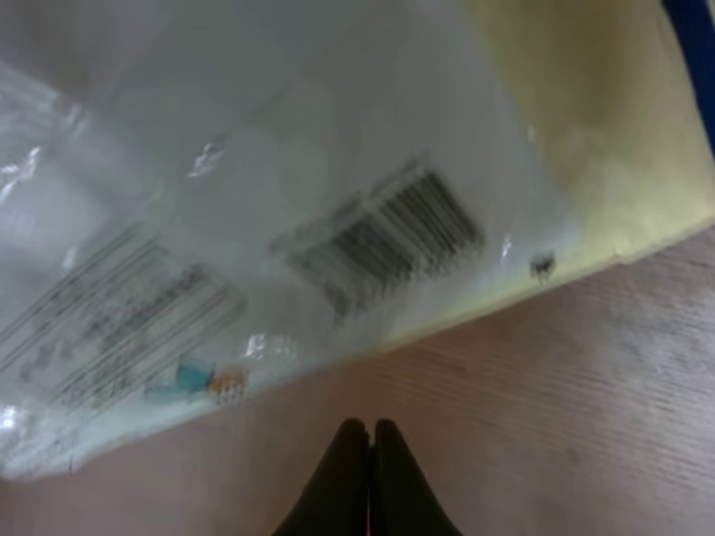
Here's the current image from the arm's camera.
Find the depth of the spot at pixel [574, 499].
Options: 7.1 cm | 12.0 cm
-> 12.0 cm
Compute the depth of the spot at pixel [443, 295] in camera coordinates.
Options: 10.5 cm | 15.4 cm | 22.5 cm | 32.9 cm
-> 10.5 cm
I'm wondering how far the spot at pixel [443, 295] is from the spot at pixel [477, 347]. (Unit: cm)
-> 1.5 cm
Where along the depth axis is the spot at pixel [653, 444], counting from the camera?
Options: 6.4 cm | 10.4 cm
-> 10.4 cm
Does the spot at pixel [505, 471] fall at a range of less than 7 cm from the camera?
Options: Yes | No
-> No
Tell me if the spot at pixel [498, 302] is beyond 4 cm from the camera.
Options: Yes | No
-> Yes
